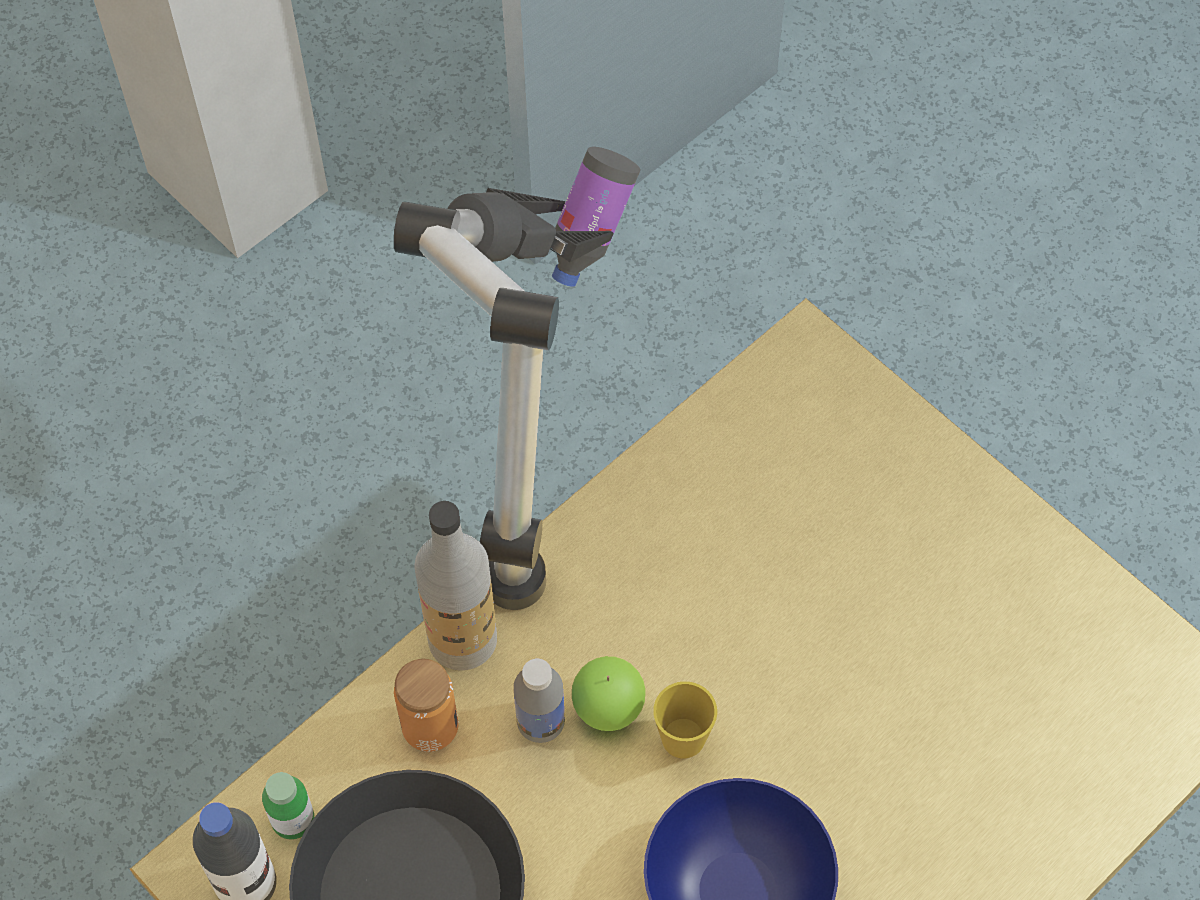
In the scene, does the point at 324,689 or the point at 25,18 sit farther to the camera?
the point at 25,18

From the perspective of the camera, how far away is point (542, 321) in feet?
7.14

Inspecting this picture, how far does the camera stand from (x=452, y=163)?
11.456 ft

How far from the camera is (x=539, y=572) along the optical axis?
245.1cm

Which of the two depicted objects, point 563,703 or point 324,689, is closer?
point 563,703

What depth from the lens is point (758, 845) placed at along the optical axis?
7.647 feet

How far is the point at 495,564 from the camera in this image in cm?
242.1

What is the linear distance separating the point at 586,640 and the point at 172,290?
121.3 centimetres

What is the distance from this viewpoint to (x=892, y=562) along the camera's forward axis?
2.49 m

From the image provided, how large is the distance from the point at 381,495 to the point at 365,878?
974 millimetres

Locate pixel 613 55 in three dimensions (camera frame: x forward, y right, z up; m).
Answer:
(3.134, 0.019, 0.552)

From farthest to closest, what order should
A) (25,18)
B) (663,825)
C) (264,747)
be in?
(25,18) > (264,747) > (663,825)

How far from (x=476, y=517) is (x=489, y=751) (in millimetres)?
840

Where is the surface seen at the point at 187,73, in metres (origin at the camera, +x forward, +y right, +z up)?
(3.011, -0.555, 0.506)

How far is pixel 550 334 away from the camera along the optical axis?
2.19 metres

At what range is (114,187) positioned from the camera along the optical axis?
11.398ft

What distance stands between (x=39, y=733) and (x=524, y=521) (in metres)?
1.02
